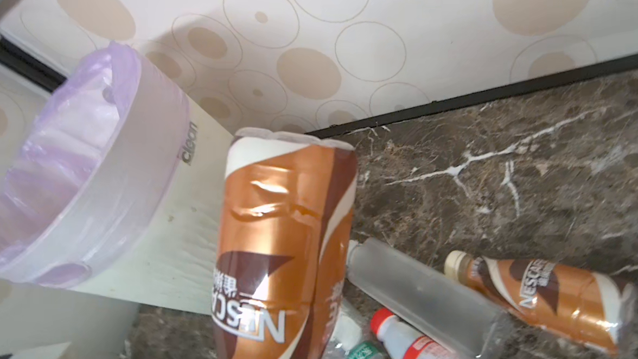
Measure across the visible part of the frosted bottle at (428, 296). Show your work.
True span ≈ 5.6 cm
Edges: (411, 323), (444, 275)
Apparent span = √((444 - 411)² + (323 - 275)²) = 58 px
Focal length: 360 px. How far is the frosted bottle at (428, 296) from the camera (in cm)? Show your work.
Distance from the camera = focal length · true span / apparent span = 360 · 5.6 / 58 = 34.8 cm
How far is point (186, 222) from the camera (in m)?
0.388
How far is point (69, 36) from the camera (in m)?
0.581
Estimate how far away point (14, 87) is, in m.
0.626
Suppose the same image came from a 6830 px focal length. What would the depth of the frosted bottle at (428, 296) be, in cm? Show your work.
Distance from the camera = focal length · true span / apparent span = 6830 · 5.6 / 58 = 659.4 cm
